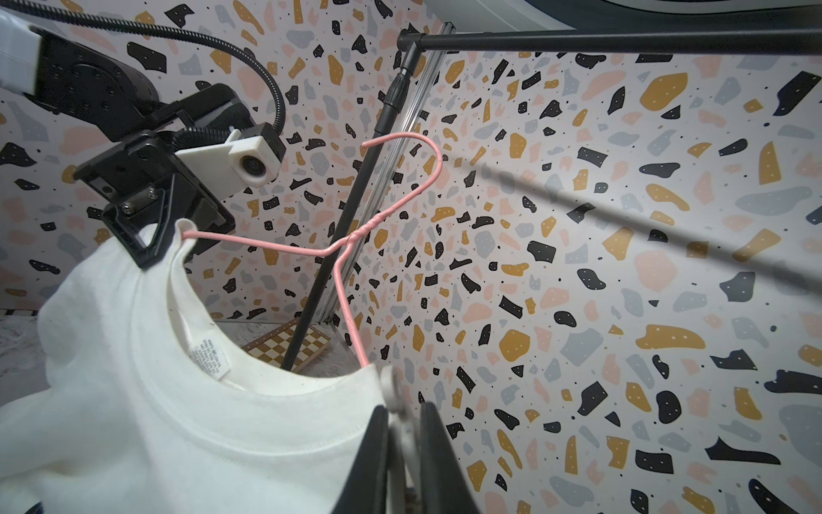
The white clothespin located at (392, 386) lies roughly 1 centimeter from the fingertips.
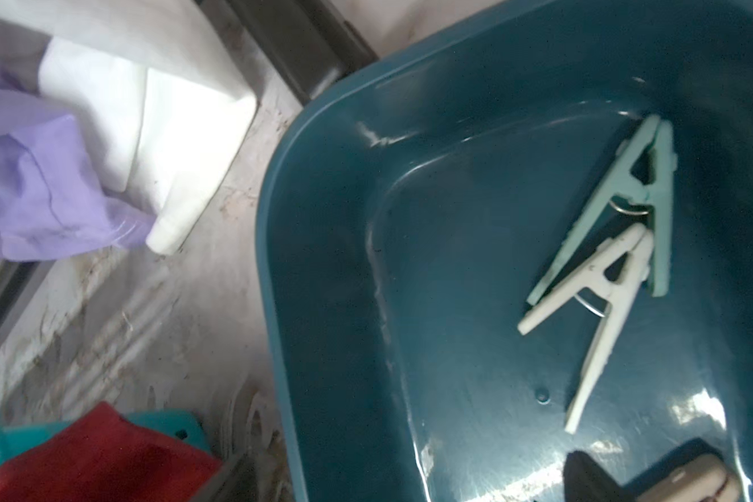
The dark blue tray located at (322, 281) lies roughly 9 centimeters from the fingertips.
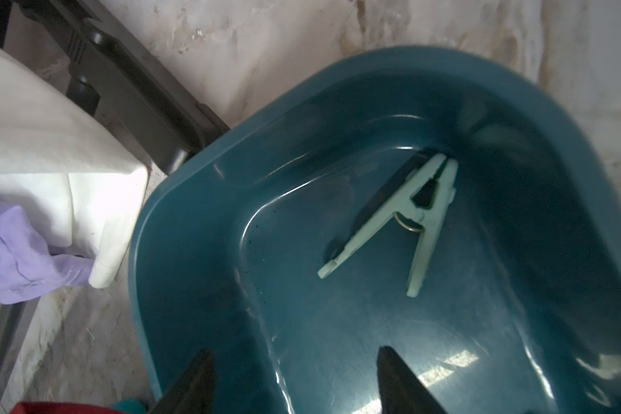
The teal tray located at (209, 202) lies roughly 8 centimeters from the fingertips.
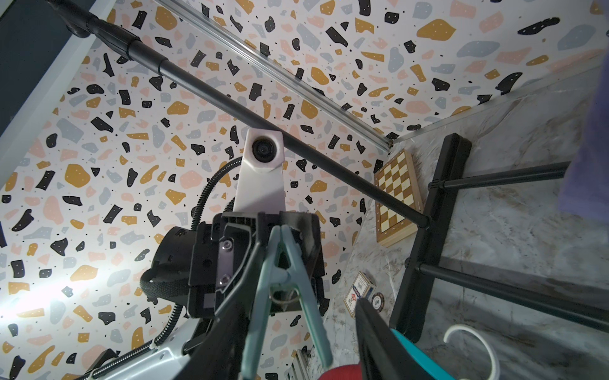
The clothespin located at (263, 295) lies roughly 2 centimeters from the fingertips.
